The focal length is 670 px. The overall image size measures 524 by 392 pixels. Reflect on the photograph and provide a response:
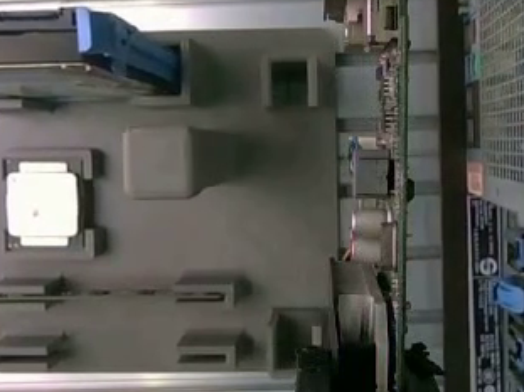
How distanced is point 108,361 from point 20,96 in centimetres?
16.6

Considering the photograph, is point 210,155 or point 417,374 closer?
point 417,374

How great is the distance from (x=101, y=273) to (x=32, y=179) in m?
0.069

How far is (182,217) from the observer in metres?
0.411

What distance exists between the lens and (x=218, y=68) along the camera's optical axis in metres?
0.402

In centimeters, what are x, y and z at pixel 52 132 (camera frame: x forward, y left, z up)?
(41.5, 12.5, 3.9)

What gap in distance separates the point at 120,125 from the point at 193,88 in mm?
65

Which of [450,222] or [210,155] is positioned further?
[450,222]

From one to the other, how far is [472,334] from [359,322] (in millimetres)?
271

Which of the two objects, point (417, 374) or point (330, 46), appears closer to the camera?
point (417, 374)

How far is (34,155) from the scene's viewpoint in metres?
0.408

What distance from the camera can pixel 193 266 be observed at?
16.24 inches

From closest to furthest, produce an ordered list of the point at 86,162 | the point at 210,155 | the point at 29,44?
the point at 29,44 → the point at 210,155 → the point at 86,162

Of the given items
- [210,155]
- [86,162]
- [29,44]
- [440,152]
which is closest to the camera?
[29,44]

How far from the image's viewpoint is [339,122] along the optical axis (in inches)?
15.82

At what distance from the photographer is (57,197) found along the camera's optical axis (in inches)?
15.84

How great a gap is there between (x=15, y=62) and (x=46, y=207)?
0.158 meters

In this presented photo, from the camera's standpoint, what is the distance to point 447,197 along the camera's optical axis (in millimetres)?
379

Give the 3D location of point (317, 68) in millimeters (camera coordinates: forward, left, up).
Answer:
(357, -31, 70)

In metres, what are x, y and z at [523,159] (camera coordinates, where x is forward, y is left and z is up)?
(0.260, -0.106, 0.015)

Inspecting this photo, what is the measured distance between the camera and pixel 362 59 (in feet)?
1.298

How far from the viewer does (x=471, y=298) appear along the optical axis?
38.2cm

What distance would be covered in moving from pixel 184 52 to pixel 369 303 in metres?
0.255
